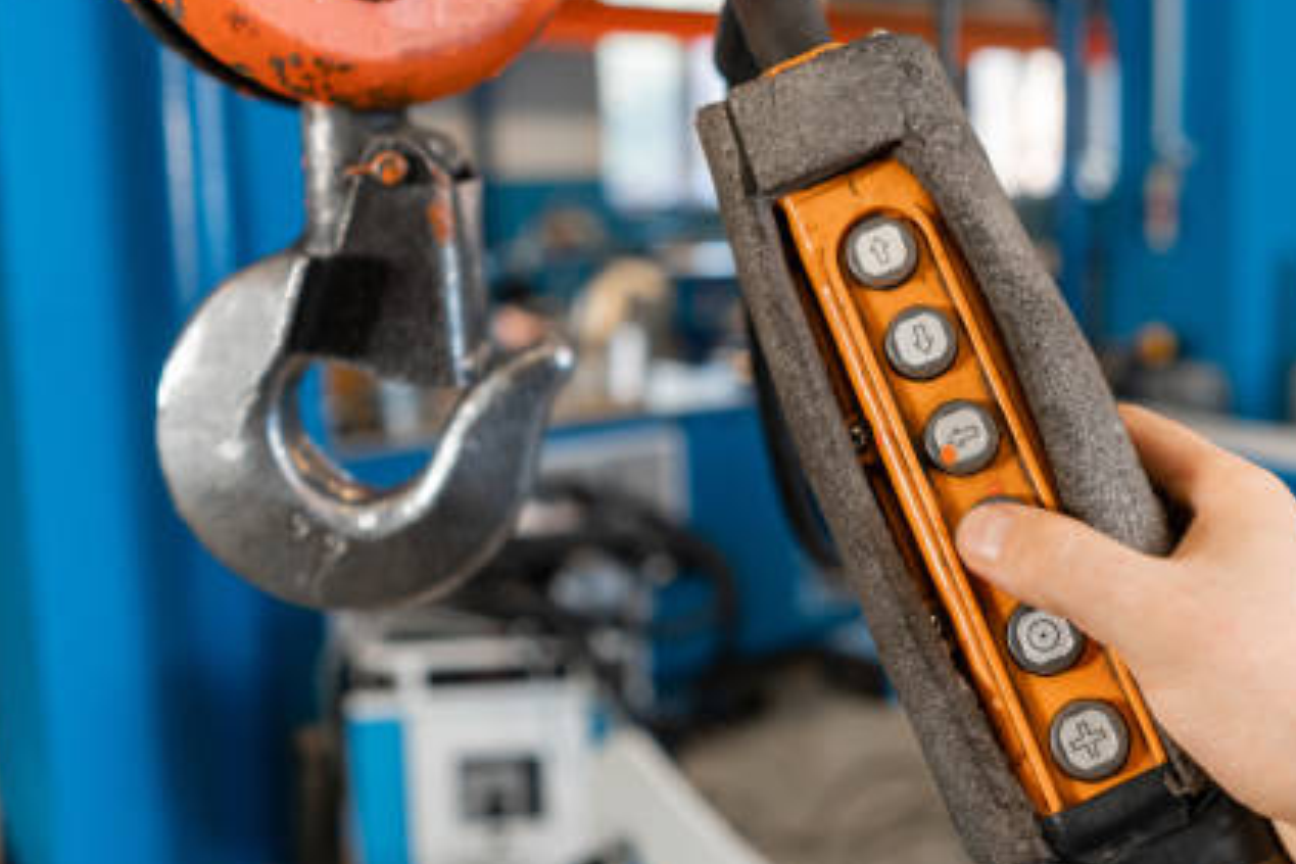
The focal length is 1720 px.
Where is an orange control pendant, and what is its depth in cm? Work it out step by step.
Location: (963, 467)
Endpoints: (841, 179), (1092, 798)
Apparent size = √((1092 − 841)² + (798 − 179)²) = 668 px
Real size ≈ 19.6 cm
Distance from the camera = focal length × real size / apparent size = 1720 × 19.6 / 668 = 50.5 cm
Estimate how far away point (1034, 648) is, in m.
0.504
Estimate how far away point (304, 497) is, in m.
0.549
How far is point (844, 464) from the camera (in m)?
0.496
